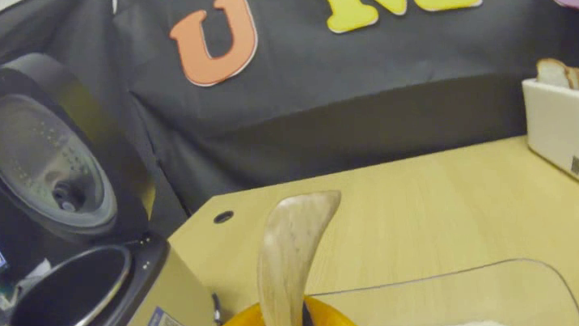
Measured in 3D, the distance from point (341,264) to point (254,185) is fifty-six centimetres.
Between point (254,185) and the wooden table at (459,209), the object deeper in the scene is point (254,185).
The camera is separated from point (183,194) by one hundred six centimetres.
